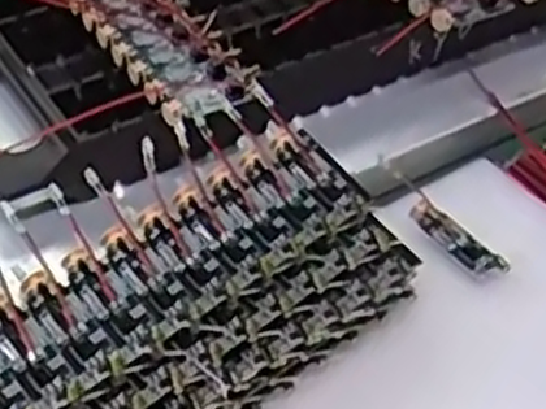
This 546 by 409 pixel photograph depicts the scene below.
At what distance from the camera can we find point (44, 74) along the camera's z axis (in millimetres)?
489

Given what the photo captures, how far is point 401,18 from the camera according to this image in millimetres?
478

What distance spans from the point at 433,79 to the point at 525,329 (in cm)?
16.2

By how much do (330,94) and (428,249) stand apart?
0.354 feet

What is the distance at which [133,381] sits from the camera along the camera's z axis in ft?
1.077

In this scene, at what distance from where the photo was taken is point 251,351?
0.347 m

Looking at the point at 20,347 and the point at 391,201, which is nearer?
the point at 20,347

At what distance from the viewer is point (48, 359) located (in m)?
0.323

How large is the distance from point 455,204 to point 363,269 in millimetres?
75

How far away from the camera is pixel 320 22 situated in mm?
507

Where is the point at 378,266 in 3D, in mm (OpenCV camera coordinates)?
(39, 23, 375)

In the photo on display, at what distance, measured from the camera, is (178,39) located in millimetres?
445

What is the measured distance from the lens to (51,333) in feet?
1.078

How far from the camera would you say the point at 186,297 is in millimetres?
345

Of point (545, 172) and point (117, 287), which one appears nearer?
point (117, 287)

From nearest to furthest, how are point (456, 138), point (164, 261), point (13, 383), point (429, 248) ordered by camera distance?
1. point (13, 383)
2. point (164, 261)
3. point (429, 248)
4. point (456, 138)

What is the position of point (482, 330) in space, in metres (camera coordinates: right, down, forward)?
(0.080, 0.048, 0.388)

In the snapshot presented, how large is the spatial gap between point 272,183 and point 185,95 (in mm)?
64

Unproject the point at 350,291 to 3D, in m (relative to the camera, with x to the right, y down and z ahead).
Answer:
(0.028, 0.031, 0.367)

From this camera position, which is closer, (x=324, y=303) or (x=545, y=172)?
(x=324, y=303)

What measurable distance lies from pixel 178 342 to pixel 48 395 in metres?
0.046

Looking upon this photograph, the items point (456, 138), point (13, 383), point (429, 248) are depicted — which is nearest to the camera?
point (13, 383)

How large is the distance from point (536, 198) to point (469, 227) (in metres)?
0.044
